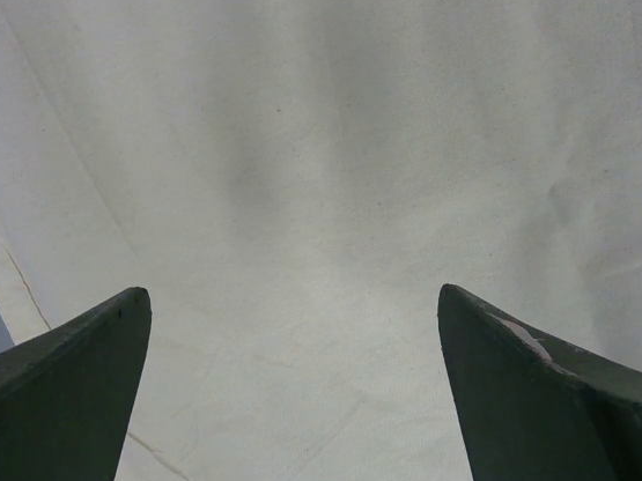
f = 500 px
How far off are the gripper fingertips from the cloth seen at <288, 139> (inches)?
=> approximately 2.9 in
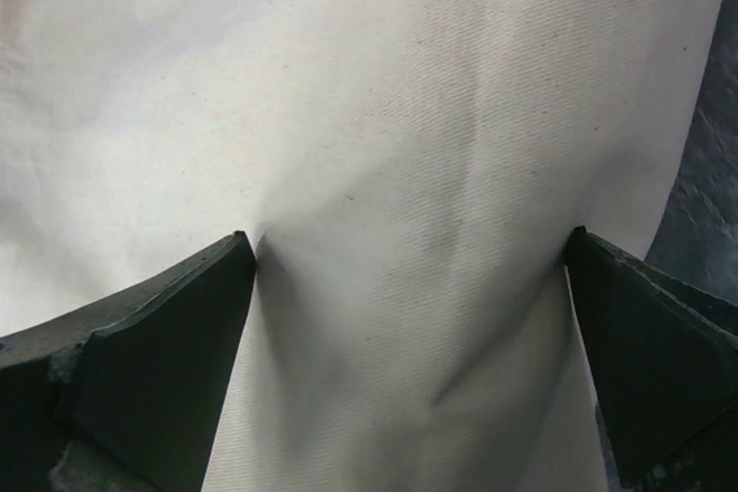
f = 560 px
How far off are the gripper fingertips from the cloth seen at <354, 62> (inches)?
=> approximately 1.9 in
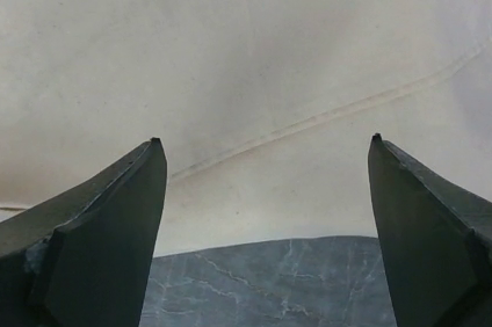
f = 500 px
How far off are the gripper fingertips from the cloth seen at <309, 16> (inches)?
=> approximately 4.3 in
